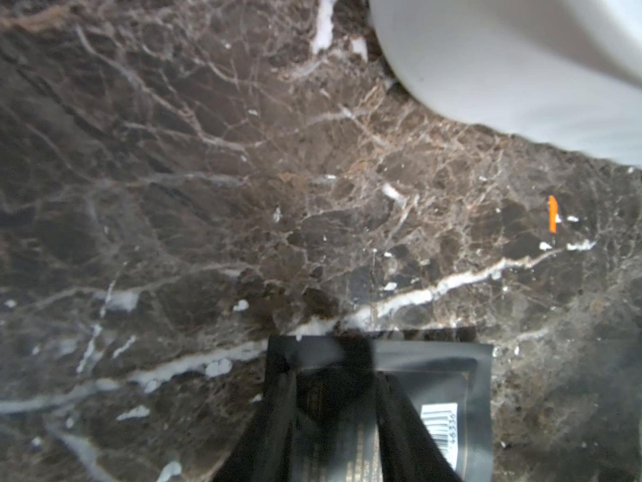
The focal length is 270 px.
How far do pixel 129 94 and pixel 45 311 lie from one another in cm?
6.2

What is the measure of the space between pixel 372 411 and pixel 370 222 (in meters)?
0.066

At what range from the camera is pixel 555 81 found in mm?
61

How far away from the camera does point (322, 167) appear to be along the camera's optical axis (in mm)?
92

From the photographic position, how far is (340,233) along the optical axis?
3.72 inches

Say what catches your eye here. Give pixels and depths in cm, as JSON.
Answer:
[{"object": "tiny orange scrap", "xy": [553, 212], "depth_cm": 11.2}, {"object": "box wall", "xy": [541, 83], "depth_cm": 6.4}, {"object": "black tea bag", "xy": [448, 375], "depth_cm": 10.6}]

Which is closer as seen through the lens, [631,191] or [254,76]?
[254,76]

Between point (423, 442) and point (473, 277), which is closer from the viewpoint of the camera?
point (423, 442)

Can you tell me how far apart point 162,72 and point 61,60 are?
0.081 ft

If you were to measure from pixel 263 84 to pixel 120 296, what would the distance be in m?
0.074

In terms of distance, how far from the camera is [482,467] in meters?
0.113

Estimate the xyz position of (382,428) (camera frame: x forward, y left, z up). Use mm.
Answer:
(86, -20, -55)

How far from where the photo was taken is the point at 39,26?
0.075 metres

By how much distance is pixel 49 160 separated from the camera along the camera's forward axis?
7.7 centimetres

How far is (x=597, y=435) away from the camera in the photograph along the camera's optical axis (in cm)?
13.2

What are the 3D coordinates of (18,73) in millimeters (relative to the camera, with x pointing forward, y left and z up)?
(75, 80, 42)

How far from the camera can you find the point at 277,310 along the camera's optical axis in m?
0.093

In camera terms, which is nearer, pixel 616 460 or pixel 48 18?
pixel 48 18
